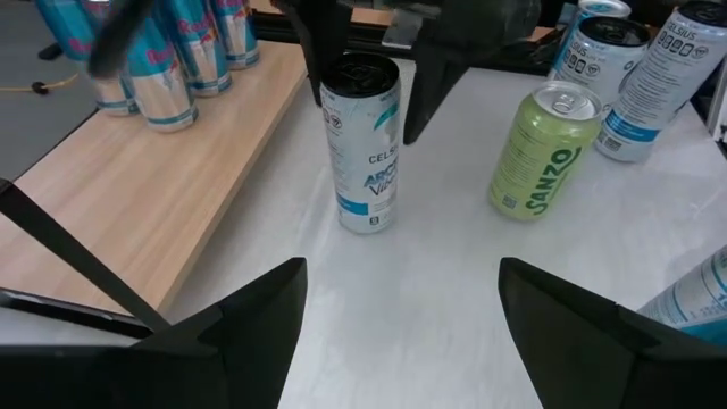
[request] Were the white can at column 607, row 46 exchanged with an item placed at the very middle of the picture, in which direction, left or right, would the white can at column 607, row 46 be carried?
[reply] left
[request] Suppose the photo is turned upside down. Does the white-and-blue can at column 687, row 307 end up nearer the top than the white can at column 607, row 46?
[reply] yes
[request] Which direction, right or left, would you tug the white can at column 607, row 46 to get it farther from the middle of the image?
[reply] right
